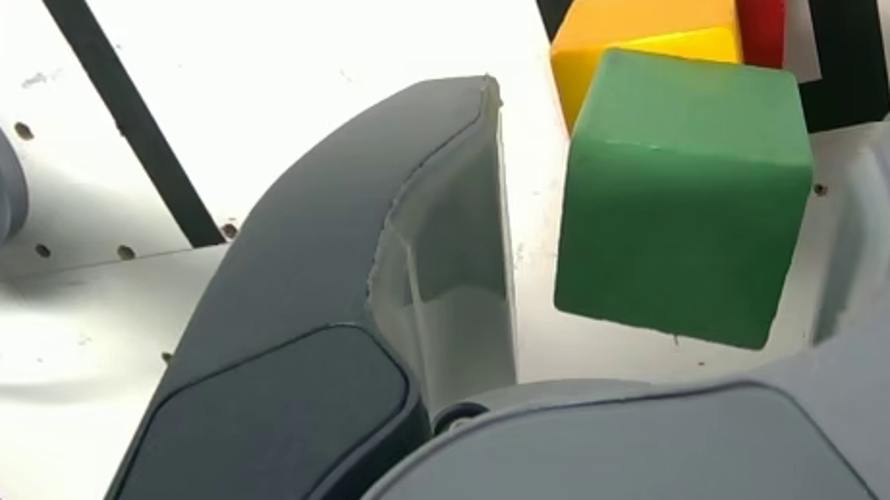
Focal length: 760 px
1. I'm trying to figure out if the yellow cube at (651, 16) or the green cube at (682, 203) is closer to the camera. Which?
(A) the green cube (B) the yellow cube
(A) the green cube
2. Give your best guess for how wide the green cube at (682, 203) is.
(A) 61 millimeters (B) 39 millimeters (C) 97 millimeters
(B) 39 millimeters
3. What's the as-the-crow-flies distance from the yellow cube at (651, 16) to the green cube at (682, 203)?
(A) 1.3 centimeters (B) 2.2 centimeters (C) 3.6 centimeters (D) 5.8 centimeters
(D) 5.8 centimeters
